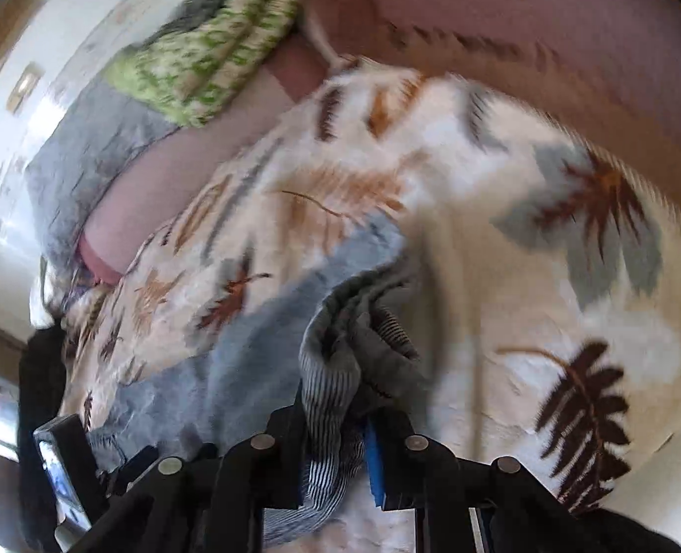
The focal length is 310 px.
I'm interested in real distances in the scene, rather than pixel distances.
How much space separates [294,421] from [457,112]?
31.6 cm

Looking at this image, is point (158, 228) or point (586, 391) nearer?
point (586, 391)

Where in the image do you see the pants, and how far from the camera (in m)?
(330, 376), 0.102 m

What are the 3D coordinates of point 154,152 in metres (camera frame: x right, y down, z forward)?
(-0.404, -0.284, 0.544)

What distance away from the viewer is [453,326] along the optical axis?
167 millimetres

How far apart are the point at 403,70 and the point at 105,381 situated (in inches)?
28.28

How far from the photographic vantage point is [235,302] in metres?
0.30

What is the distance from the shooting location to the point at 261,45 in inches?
17.49

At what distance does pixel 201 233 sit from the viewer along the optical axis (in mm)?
442

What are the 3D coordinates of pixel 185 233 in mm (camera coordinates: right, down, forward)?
(-271, -79, 483)

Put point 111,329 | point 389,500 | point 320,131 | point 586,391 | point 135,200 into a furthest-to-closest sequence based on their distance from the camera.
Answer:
1. point 135,200
2. point 111,329
3. point 320,131
4. point 586,391
5. point 389,500

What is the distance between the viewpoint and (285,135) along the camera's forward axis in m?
0.45

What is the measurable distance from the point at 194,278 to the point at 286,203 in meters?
0.17

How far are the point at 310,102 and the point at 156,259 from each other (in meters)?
0.41

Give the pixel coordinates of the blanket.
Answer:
(503, 301)

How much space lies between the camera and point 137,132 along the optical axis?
0.49m

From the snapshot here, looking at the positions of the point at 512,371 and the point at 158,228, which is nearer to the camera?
the point at 512,371

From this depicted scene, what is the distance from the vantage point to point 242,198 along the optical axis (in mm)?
414

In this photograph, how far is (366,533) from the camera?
129 millimetres
